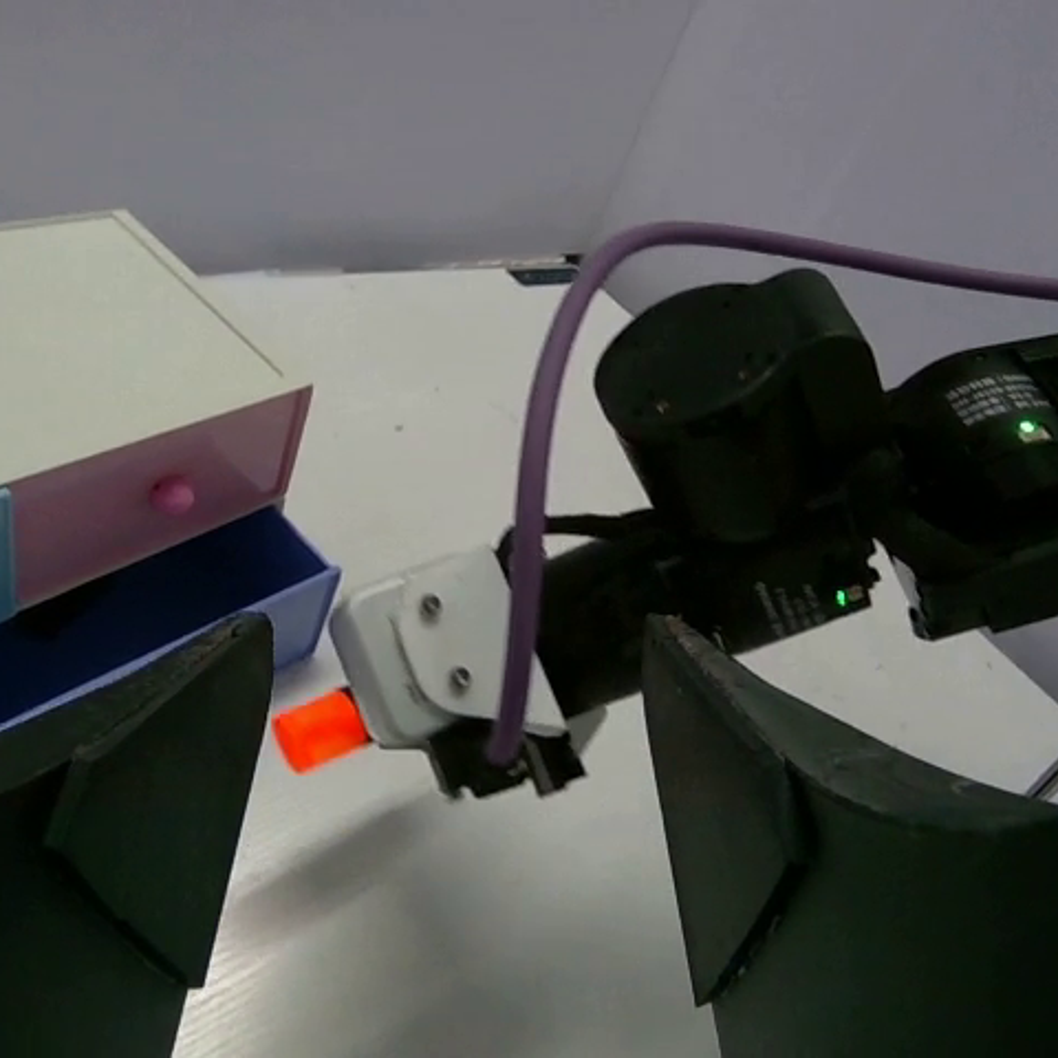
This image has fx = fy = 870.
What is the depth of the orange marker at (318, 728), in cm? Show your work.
Actual size ≈ 2.4 cm
Endpoints: (308, 705), (332, 759)
Size in the image = √((332 − 308)² + (759 − 705)²) = 59 px
Depth = focal length × actual size / size in the image = 870 × 2.4 / 59 = 35.4 cm
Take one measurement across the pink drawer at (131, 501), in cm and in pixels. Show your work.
Actual size ≈ 14.4 cm
Endpoints: (16, 546), (297, 438)
Size in the image = √((297 − 16)² + (546 − 438)²) = 301 px
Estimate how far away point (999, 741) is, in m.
0.661
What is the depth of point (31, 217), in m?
0.668
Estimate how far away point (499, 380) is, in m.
0.791
